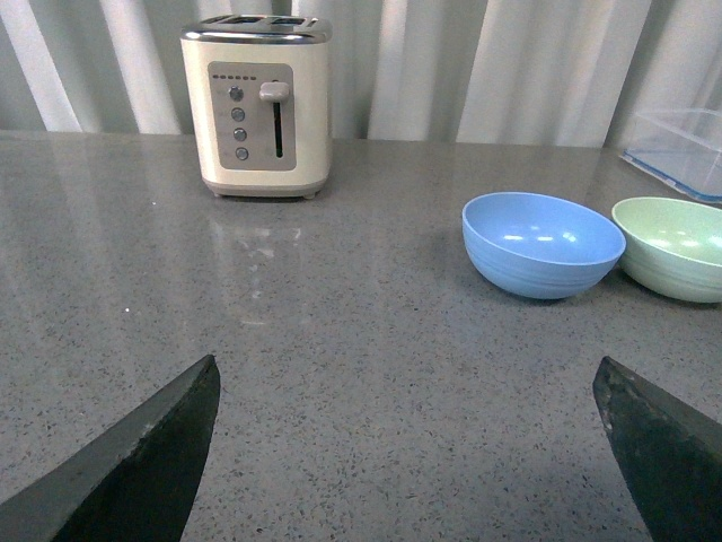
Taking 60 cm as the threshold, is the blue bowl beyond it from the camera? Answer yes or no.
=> no
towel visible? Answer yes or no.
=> no
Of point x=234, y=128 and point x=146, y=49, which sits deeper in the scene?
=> point x=146, y=49
